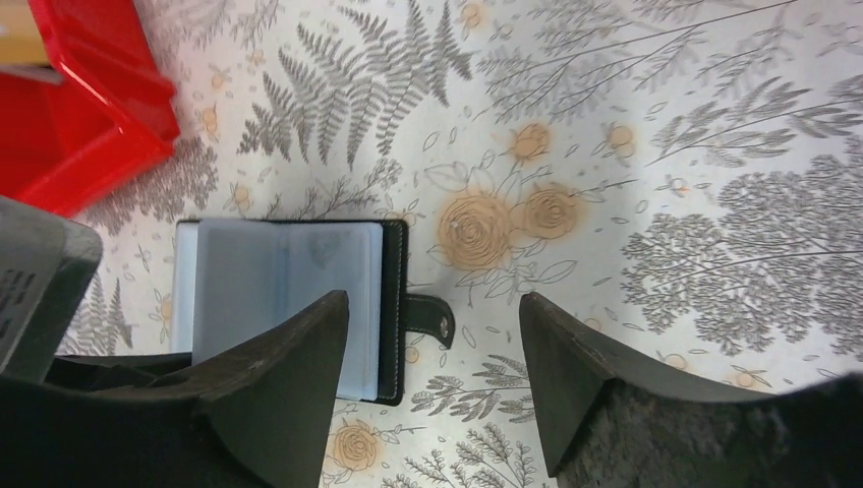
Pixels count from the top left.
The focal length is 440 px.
[request] State whether the red tray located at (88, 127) appears left or right of the gripper.
[reply] Left
[request] how far do the fingers have to go forward to get to the orange-gold credit card
Measure in cm.
[reply] ~19.9 cm
[request] Need the left-right offset of the orange-gold credit card wrt the fingertips. Measure in cm.
[reply] Left: 26.7 cm
[request] how far do the fingers have to go forward to get to the red tray
Measure in cm.
[reply] ~18.9 cm
